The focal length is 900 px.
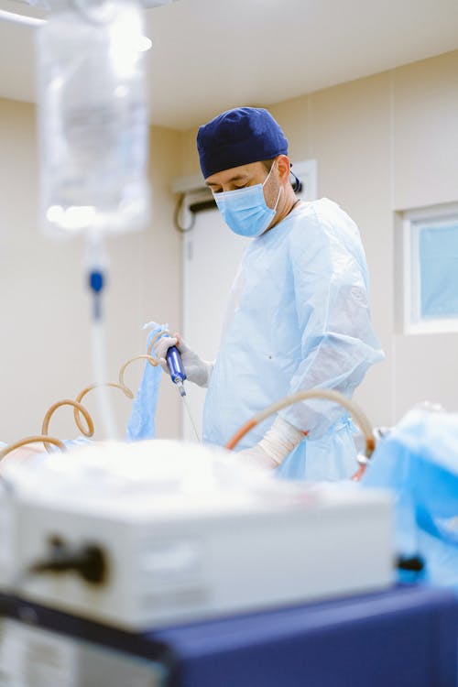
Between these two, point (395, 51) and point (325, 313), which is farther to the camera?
point (395, 51)

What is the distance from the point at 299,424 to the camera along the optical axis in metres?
1.60

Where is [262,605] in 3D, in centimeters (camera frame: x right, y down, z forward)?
(2, 19, 65)

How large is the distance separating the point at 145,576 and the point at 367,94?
147 inches

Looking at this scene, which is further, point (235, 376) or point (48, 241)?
point (48, 241)

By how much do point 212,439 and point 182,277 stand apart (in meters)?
3.15

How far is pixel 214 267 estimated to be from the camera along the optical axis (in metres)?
4.82

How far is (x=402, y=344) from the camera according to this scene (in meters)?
3.85

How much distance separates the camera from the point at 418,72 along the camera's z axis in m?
3.84

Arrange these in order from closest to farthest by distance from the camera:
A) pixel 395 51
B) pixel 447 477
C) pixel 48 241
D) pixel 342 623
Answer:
1. pixel 342 623
2. pixel 447 477
3. pixel 395 51
4. pixel 48 241

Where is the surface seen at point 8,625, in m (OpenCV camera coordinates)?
(-0.18, 0.22, 0.71)

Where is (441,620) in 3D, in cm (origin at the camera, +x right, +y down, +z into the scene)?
(17, 22, 71)

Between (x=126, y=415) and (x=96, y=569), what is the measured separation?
408 cm

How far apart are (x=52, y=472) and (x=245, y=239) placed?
153 inches

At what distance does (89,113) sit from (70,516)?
344 millimetres

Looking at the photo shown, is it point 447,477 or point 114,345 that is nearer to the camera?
point 447,477

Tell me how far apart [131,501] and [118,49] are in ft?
1.36

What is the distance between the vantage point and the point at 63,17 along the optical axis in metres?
0.83

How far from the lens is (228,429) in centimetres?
187

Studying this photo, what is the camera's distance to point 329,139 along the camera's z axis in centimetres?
420

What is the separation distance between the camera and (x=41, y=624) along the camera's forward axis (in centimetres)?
68

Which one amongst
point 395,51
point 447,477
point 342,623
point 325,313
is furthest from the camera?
point 395,51

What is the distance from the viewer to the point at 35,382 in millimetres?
4426
